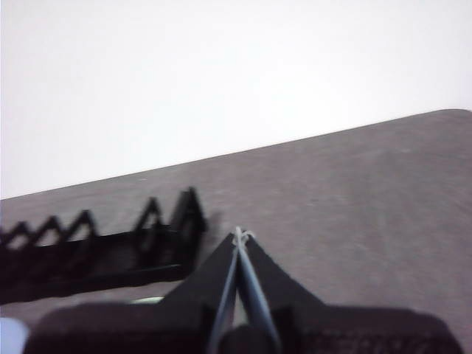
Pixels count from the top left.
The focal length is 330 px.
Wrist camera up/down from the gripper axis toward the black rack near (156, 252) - Down.
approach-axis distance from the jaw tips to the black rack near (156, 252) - 304 mm.
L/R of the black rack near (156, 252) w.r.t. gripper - Left.
